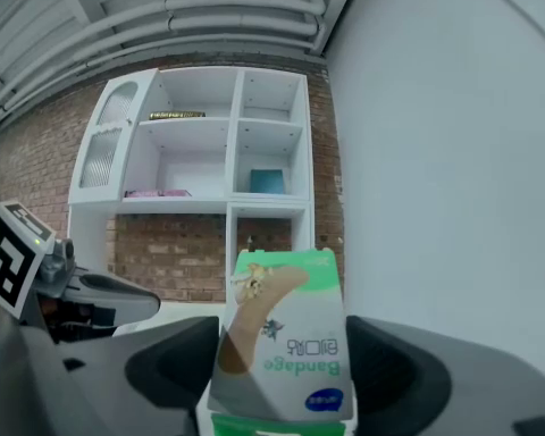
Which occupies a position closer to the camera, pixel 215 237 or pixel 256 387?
pixel 256 387

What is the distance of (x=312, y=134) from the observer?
1008mm

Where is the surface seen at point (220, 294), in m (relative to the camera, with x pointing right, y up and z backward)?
(-0.266, -0.388, -0.804)

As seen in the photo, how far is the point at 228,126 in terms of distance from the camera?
0.63 meters

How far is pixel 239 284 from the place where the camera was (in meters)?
0.10

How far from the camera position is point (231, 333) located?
0.08m

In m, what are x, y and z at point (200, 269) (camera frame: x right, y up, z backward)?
(-0.368, -0.258, -0.811)

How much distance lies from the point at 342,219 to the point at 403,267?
482 millimetres

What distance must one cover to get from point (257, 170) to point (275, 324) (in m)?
0.82

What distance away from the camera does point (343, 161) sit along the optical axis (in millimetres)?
953

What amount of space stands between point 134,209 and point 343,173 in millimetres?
1096

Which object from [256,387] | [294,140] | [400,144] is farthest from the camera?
[294,140]

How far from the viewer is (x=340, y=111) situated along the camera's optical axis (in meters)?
0.98

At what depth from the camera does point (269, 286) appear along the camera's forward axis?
0.10 metres

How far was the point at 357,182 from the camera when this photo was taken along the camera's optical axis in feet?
2.69

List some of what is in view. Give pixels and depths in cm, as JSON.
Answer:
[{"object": "box", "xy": [279, 352], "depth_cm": 6.9}]

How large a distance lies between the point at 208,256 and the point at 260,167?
520 millimetres

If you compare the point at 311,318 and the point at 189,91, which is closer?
the point at 311,318
